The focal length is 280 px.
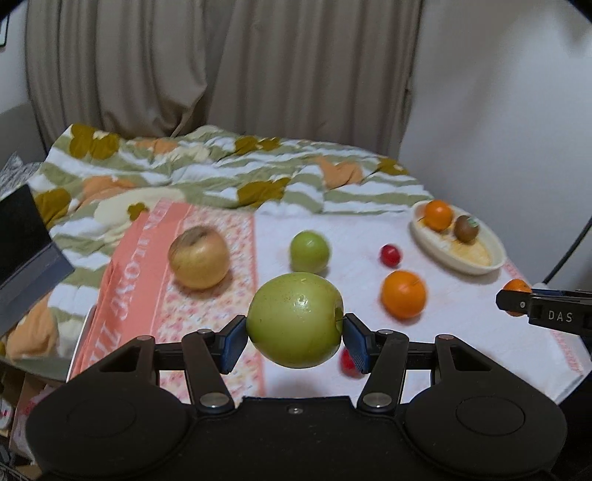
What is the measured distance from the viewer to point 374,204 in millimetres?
924

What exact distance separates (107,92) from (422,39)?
165.5cm

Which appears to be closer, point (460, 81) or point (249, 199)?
point (249, 199)

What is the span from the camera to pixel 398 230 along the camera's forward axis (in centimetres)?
46.1

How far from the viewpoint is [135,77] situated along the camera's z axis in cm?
94.4

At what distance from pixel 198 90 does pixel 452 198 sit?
128.1cm

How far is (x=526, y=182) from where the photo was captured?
69.3cm

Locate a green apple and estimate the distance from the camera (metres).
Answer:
(295, 320), 0.126 metres

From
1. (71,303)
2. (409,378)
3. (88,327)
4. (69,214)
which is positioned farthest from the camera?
(69,214)

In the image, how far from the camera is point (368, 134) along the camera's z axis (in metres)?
1.522

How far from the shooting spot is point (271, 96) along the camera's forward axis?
4.242ft

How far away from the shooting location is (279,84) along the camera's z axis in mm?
1254

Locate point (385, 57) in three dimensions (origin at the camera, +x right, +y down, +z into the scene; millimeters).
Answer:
(488, -1104, 1172)

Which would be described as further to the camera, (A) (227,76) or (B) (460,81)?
(A) (227,76)

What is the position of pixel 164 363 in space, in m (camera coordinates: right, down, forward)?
(-0.052, 0.041, 0.094)

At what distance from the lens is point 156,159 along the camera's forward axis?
0.912 metres

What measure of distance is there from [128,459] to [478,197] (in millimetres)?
1236

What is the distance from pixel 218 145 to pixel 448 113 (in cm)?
106.8
